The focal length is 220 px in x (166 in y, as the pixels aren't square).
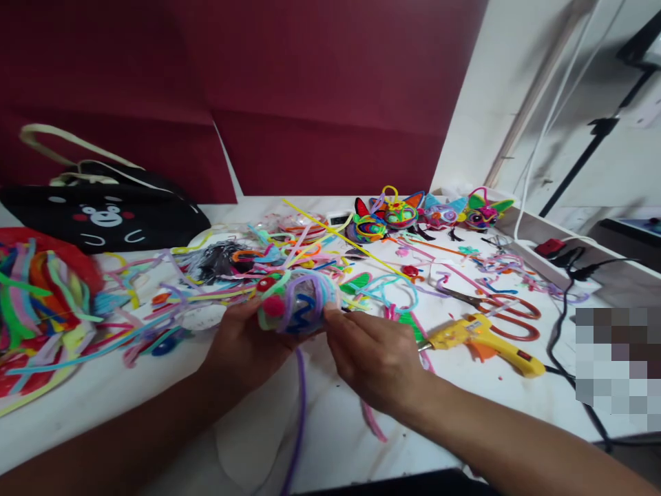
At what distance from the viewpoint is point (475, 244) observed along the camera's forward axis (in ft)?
1.53

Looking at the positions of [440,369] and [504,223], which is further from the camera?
[504,223]

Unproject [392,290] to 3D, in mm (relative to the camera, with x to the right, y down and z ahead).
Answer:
(113, 102, 369)

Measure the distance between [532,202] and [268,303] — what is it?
0.87 meters

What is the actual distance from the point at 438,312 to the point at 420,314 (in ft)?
0.10

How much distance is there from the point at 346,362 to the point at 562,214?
957mm

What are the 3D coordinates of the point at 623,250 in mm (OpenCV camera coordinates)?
(1156, 10, 649)

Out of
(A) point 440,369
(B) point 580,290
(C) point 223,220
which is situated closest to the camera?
(A) point 440,369

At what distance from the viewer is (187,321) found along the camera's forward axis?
1.015 feet

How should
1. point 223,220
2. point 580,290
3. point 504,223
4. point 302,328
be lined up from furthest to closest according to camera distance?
point 223,220
point 504,223
point 580,290
point 302,328

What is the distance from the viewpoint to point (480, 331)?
0.844ft

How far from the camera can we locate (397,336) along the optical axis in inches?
6.42

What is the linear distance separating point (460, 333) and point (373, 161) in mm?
583

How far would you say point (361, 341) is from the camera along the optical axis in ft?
0.53

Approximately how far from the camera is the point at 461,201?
506 millimetres

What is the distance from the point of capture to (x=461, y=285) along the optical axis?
353mm

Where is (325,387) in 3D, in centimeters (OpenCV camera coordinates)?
(-0.4, 20.8, 24.2)

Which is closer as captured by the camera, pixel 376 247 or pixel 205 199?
pixel 376 247

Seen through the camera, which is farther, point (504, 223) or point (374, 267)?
point (504, 223)

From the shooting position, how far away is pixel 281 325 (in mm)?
205

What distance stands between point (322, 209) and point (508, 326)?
1.649 ft

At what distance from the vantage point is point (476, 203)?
51.3 centimetres

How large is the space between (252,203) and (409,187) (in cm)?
44.1
